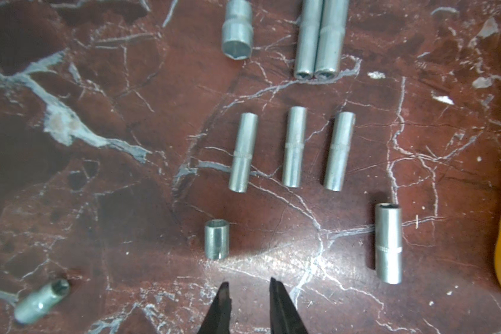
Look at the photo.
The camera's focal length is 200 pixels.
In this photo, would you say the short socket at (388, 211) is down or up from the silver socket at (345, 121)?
down

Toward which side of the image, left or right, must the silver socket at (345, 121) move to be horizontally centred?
left

